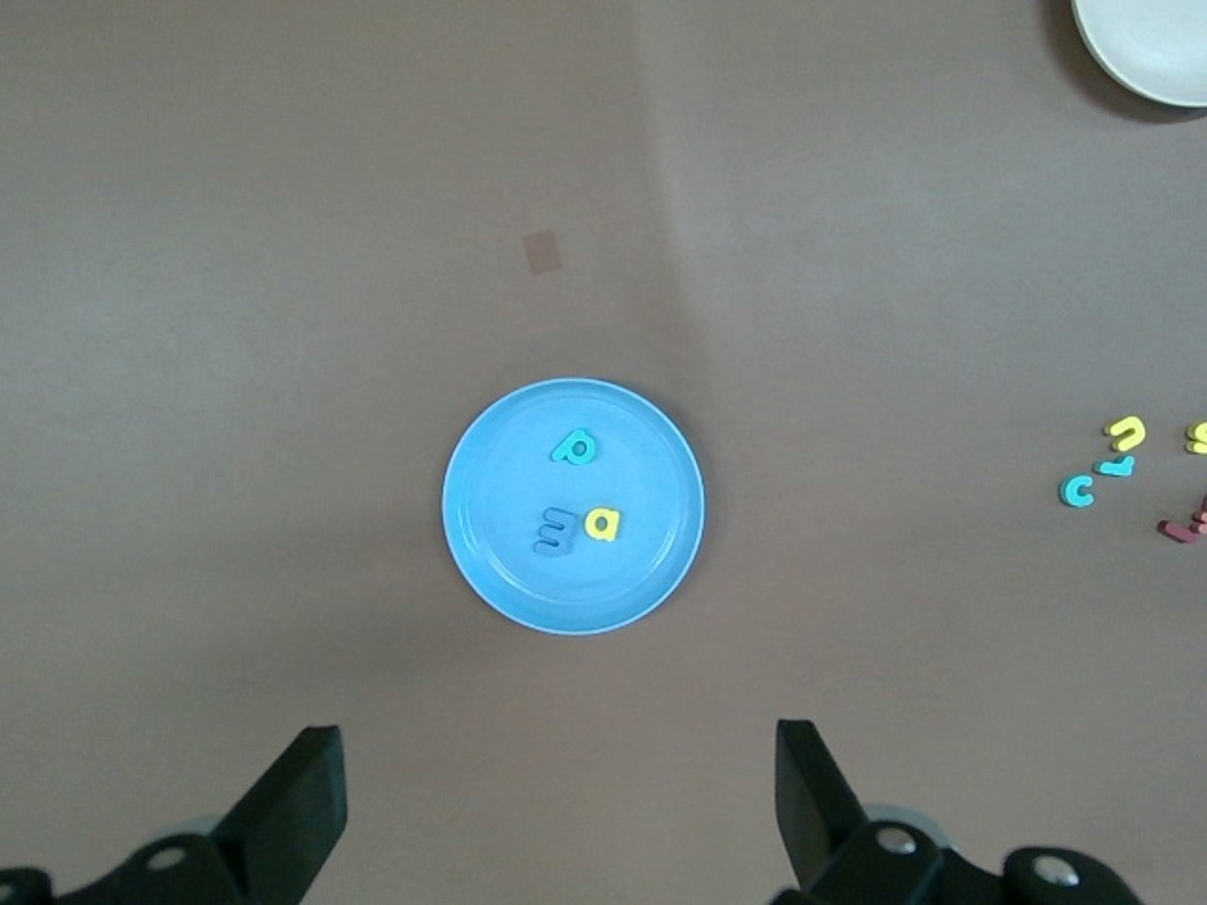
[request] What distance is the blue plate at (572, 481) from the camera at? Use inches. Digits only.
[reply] 22.3
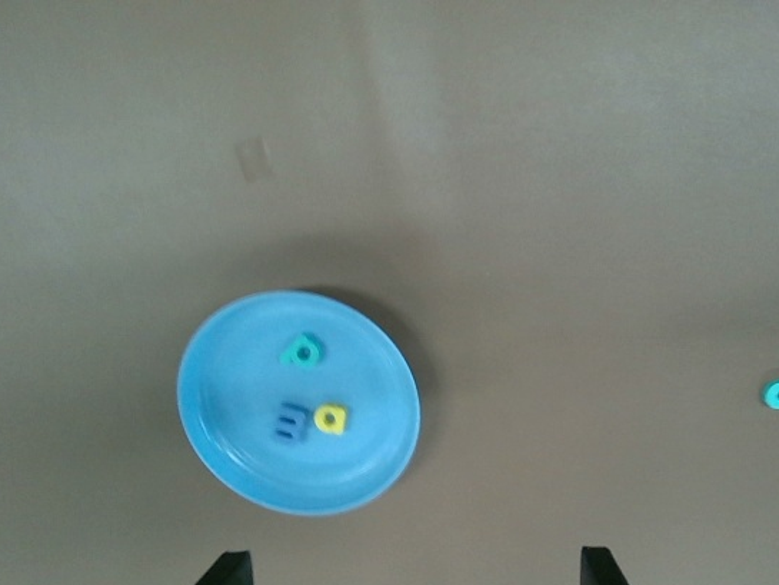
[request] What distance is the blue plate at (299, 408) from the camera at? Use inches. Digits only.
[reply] 18.4
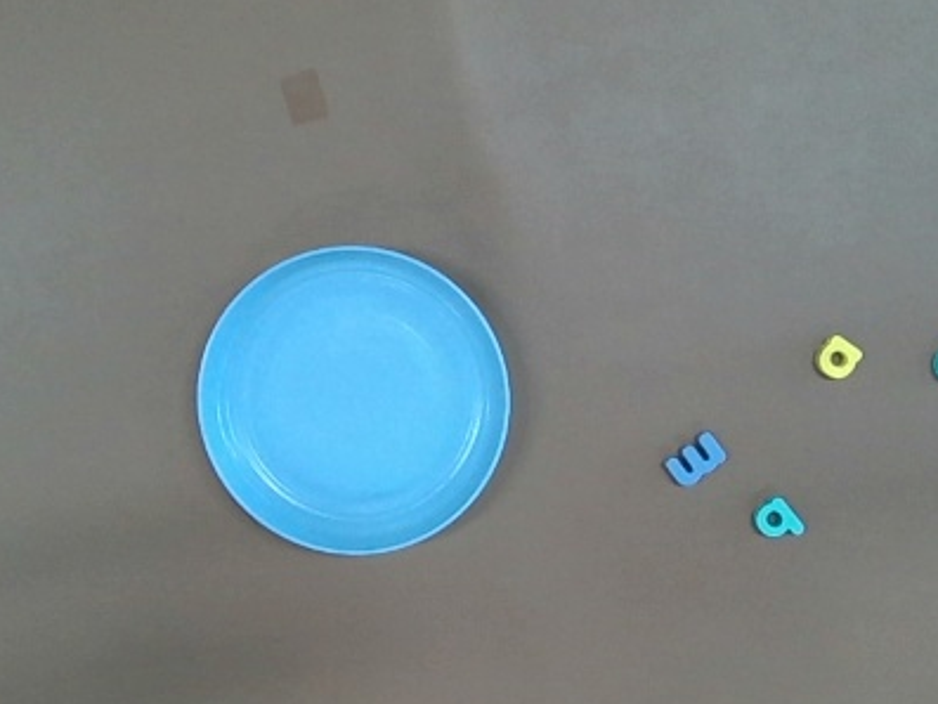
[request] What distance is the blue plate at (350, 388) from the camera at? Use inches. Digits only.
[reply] 23.5
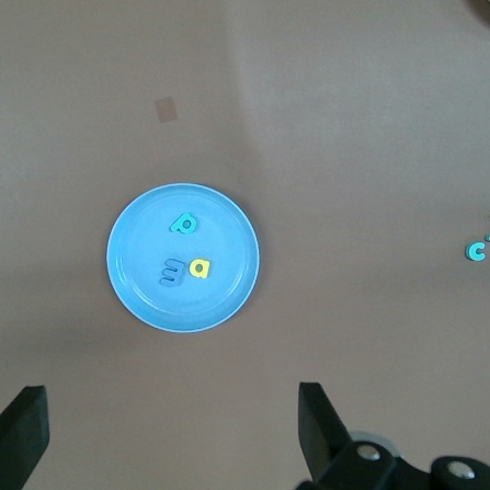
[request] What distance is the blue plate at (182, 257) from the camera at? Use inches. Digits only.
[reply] 22.4
